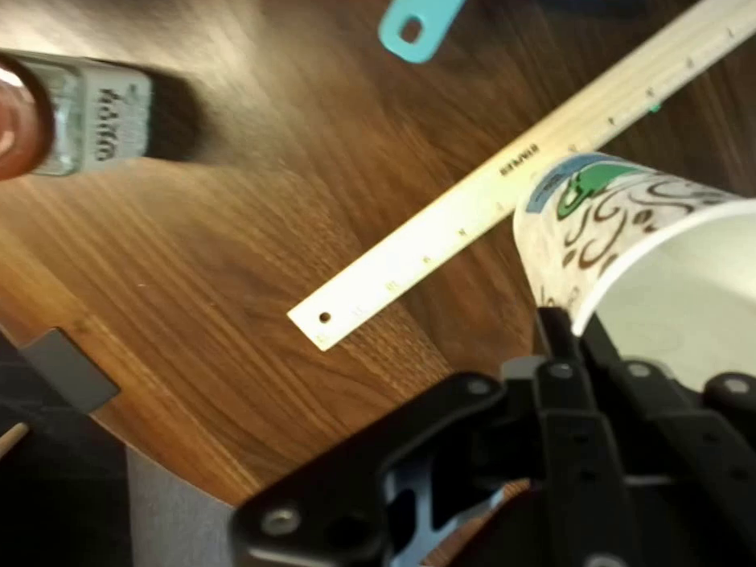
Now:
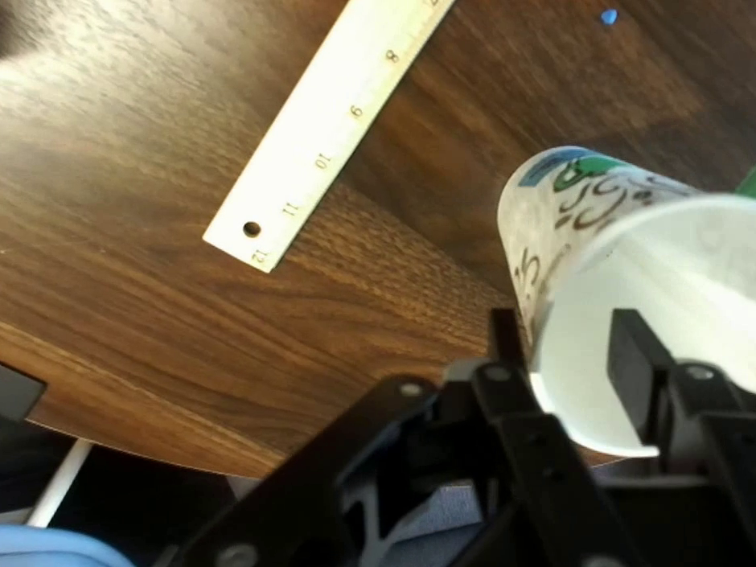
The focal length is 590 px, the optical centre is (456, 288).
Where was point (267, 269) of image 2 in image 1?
[323, 348]
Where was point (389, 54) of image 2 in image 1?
[461, 230]
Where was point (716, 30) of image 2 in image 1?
hidden
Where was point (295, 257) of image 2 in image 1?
[346, 345]
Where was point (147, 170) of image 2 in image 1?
[269, 259]
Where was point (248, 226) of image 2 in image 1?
[323, 315]
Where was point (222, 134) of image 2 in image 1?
[330, 249]
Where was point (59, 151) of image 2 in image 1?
[215, 230]
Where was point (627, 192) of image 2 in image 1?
moved
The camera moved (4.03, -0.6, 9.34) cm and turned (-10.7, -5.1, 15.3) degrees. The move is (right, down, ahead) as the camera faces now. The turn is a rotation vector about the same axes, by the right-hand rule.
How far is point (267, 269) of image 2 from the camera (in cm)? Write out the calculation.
Match in image 1: (323, 348)
Lens distortion: small
Without the rotation = (323, 348) rotated by (10.7, 5.1, -15.3) degrees = (383, 264)
Disparity in x = 383 - 267 = 116 px
Pixels from centre = 383 - 456 = -73 px
Depth = (focal length * move right - pixels from centre * move ahead) / disparity = (590 * 4.03 - (-73) * 9.34) / 116 = (2377.7 - (-681.82)) / 116 = 3059.52 / 116 = 26.4 cm
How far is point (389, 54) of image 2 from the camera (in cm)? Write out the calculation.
Match in image 1: (461, 230)
Lens distortion: small
Without the rotation = (461, 230) rotated by (10.7, 5.1, -15.3) degrees = (483, 110)
Disparity in x = 483 - 389 = 94 px
Pixels from centre = 483 - 456 = 27 px
Depth = (focal length * move right - pixels from centre * move ahead) / disparity = (590 * 4.03 - 27 * 9.34) / 94 = (2377.7 - 252.18) / 94 = 2125.52 / 94 = 22.6 cm
